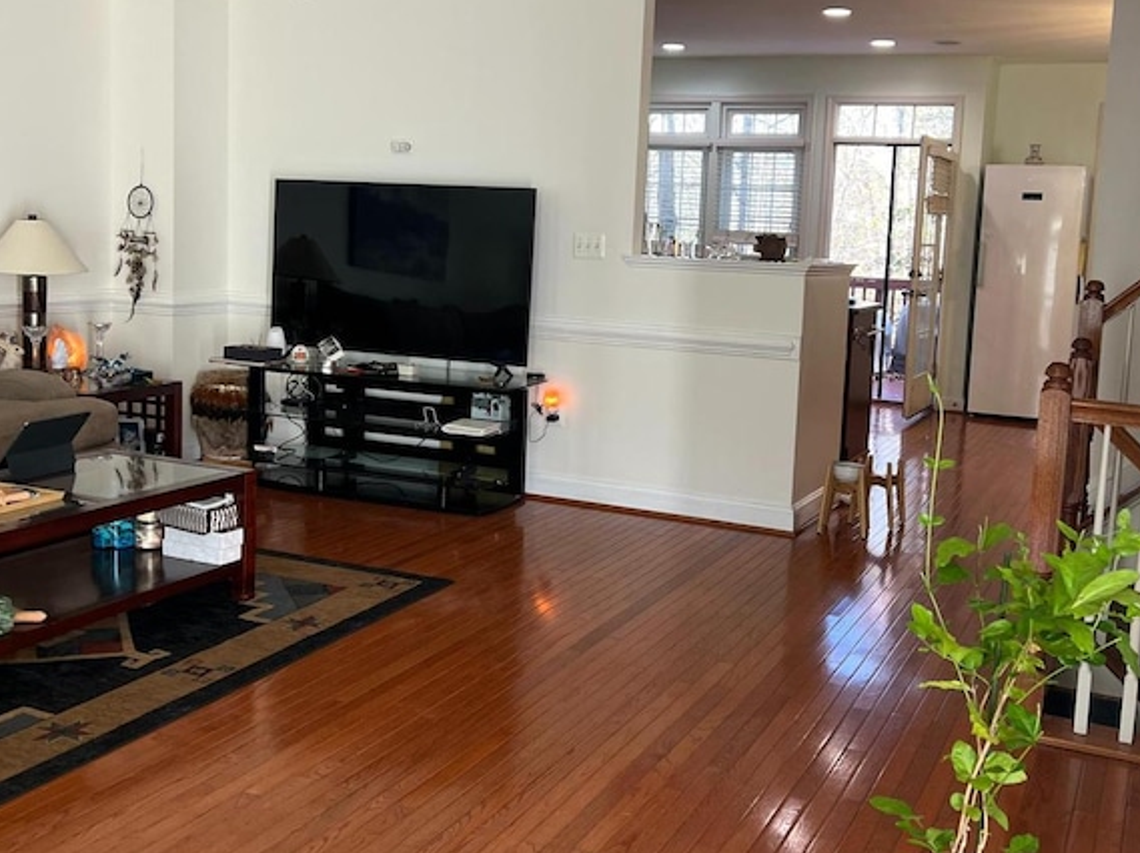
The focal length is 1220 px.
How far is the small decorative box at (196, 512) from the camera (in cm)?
412.1
